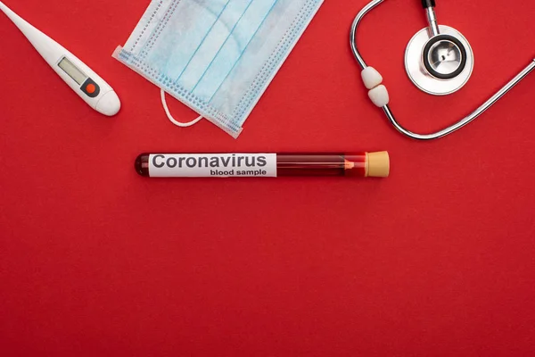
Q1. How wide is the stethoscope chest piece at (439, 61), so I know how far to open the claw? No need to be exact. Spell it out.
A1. Two inches

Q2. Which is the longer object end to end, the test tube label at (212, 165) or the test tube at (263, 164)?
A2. The test tube

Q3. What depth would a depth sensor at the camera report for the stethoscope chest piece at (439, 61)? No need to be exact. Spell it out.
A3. Nineteen inches

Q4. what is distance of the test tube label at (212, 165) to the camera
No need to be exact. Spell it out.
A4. Nineteen inches

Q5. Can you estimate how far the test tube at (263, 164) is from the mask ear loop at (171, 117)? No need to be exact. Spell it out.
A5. Three inches

